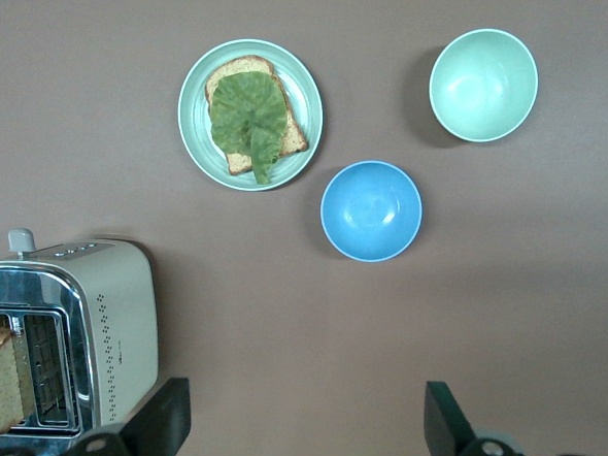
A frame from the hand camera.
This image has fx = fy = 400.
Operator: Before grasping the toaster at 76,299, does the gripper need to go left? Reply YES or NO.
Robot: YES.
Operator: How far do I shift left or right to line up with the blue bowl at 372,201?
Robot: 0.066 m to the right.
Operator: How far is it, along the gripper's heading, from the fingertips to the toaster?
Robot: 0.275 m.
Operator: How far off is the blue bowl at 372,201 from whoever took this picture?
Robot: 0.572 m.
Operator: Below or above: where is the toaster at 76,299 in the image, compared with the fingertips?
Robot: Above.
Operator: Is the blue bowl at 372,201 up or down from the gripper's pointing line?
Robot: Up.
